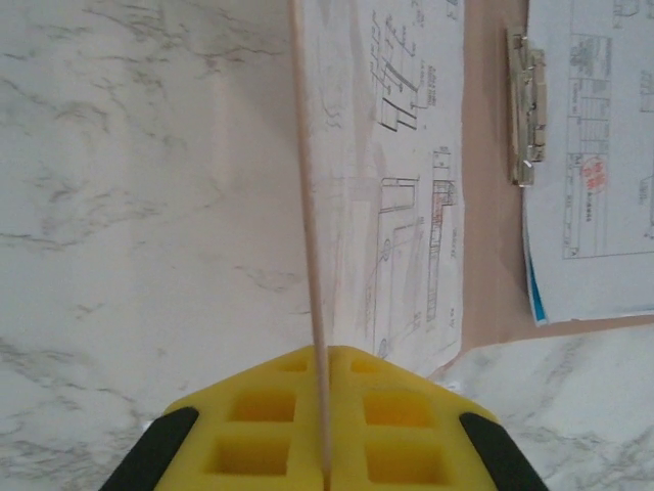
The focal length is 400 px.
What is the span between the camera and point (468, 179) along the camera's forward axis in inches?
9.85

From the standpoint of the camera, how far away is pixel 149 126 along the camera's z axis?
0.212 meters

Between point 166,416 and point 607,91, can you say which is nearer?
point 166,416

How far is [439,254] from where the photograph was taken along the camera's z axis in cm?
22.3

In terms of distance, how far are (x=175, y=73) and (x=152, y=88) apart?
0.014 m

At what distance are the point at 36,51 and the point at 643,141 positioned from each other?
0.378 m

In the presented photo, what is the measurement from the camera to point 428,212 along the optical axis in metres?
0.209

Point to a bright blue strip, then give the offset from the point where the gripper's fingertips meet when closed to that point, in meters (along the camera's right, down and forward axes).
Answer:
(536,299), offset (0.141, 0.008, 0.172)

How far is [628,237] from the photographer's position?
28.4cm

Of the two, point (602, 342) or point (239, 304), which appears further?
point (602, 342)

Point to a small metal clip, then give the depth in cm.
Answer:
(524, 107), 25.0 cm

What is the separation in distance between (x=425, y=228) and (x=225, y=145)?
0.386 ft

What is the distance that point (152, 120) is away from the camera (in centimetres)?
21.2

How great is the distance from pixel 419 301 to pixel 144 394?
6.35 inches

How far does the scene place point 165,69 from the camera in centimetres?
21.1

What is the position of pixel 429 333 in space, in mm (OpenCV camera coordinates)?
(57, 49, 219)

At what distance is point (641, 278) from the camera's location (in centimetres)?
29.0

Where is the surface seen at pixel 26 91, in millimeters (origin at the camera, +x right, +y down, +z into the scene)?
(-150, -76, 199)

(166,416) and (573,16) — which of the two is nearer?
(166,416)
